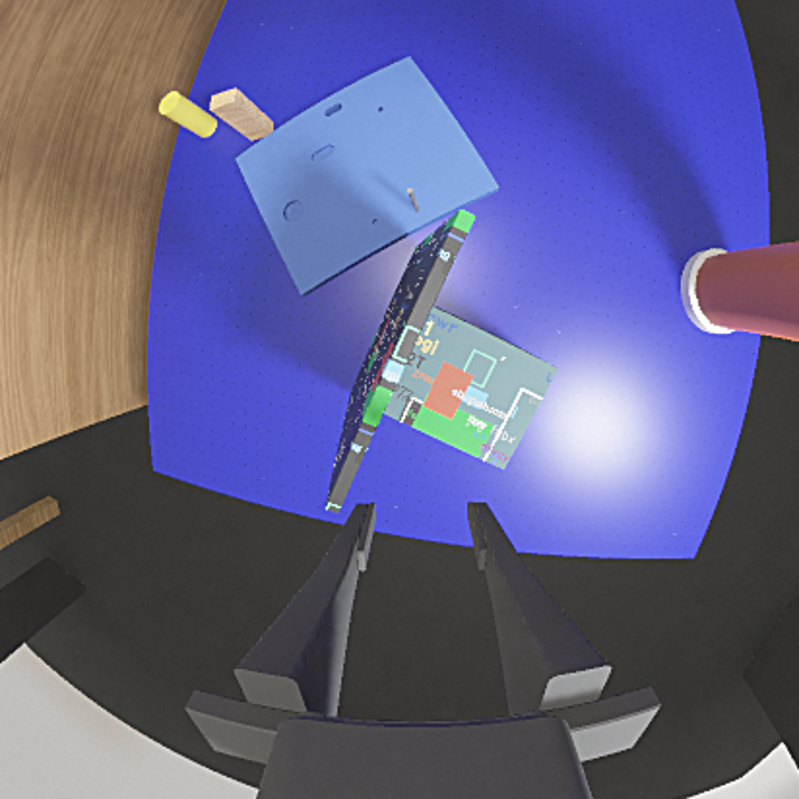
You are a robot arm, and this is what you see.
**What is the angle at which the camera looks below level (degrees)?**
75°

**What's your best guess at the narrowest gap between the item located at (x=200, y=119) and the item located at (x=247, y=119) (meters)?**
0.06 m

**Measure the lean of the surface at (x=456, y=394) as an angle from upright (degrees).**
90°

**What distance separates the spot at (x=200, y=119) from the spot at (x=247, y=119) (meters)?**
0.08 m

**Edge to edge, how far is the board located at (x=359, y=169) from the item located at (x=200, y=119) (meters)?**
0.07 m

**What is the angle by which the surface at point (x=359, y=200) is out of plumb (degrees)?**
90°

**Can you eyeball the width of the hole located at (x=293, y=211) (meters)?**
0.02 m

